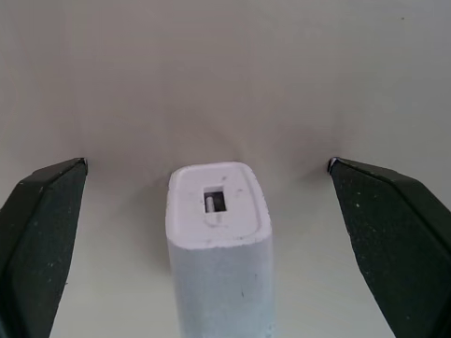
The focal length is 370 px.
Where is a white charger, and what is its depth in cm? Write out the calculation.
Position in the image: (218, 240)
Edge pixels: (172, 268), (271, 261)
Apparent size = √((271 − 172)² + (268 − 261)²) = 99 px
True size ≈ 2.3 cm
Depth = focal length × true size / apparent size = 370 × 2.3 / 99 = 8.6 cm
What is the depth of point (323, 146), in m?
0.10
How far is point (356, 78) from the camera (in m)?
0.09
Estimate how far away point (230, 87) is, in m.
0.10
